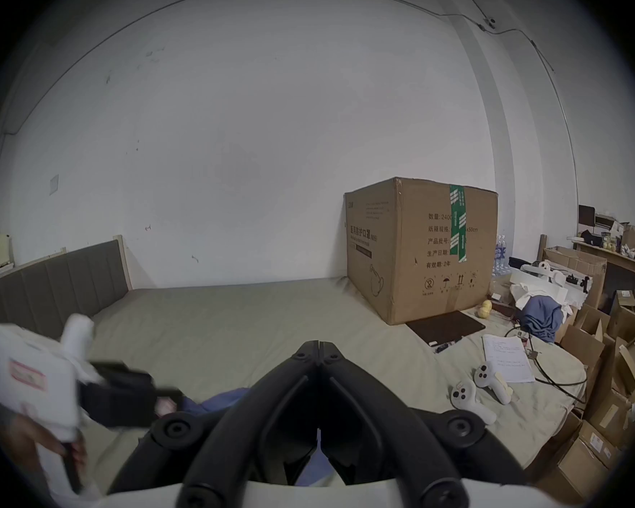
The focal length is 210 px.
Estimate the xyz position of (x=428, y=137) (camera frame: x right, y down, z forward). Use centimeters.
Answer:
(77.5, -82.0, 116.1)

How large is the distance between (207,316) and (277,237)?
593 millimetres

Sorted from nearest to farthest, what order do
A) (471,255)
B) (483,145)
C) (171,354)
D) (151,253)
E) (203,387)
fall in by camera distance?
(203,387), (171,354), (471,255), (151,253), (483,145)

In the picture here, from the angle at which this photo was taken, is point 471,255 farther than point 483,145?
No

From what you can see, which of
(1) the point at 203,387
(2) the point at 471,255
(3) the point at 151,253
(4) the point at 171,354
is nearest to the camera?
(1) the point at 203,387

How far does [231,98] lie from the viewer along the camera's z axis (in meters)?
0.95

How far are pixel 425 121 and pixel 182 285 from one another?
2006mm

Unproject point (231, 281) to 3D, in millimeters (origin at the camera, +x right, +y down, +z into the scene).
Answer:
(-526, 167, 1177)

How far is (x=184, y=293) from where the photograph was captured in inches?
38.91

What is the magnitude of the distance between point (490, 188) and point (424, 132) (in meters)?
0.83

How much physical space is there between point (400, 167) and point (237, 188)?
1.01m

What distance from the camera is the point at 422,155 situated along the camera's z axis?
46.66 inches

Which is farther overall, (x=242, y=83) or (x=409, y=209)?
(x=242, y=83)

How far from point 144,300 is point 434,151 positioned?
2.09 meters

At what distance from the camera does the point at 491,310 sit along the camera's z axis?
64.2cm

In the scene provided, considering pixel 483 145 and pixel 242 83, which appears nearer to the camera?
pixel 242 83

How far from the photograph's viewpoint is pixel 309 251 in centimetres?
121.5

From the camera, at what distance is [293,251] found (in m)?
1.20

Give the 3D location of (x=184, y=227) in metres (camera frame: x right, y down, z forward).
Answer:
(-0.803, -0.162, 1.070)

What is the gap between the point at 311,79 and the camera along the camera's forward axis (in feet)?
3.24

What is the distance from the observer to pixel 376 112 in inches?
42.67

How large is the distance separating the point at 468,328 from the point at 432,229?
37.8 centimetres

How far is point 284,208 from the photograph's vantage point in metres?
1.14
